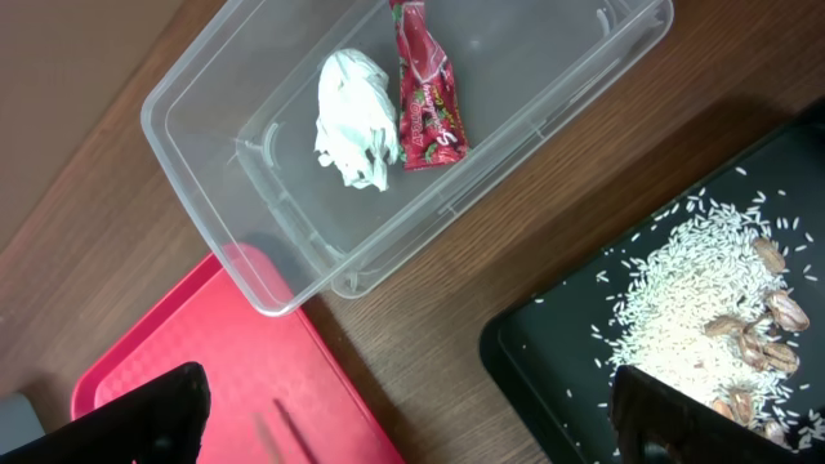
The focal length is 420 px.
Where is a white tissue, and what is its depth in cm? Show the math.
Pixel: (356, 110)
Endpoints: (355, 186), (363, 53)
Span in pixels = sqrt((363 - 355)^2 + (186 - 53)^2) = 133 px
Real span ≈ 10.1 cm
Depth = focal length * real span / span in pixels = 420 * 10.1 / 133 = 31.9 cm
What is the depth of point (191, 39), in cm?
40.5
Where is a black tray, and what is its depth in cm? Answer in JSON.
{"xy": [539, 347], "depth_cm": 30.5}
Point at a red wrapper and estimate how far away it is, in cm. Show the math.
Pixel: (433, 139)
Endpoints: (402, 85), (452, 76)
Span in pixels = sqrt((452 - 402)^2 + (85 - 76)^2) = 51 px
Real span ≈ 3.9 cm
Depth = focal length * real span / span in pixels = 420 * 3.9 / 51 = 32.1 cm
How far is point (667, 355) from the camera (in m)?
0.278
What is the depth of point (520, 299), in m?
0.312
